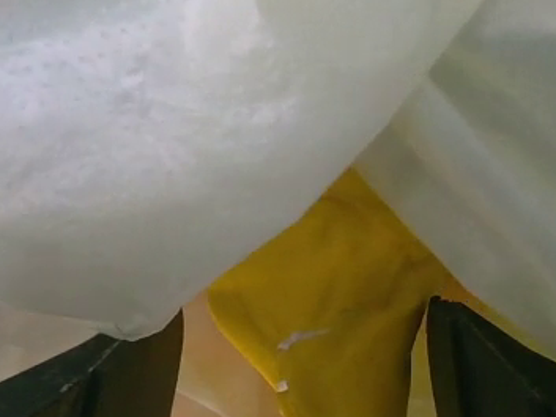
camera depth of pixel x=259, y=205 ... 4 inches
estimated 3D distance, pixel x=109, y=120 to pixel x=259, y=205 ... 1 inch
distance camera to pixel x=506, y=103 ... 4 inches
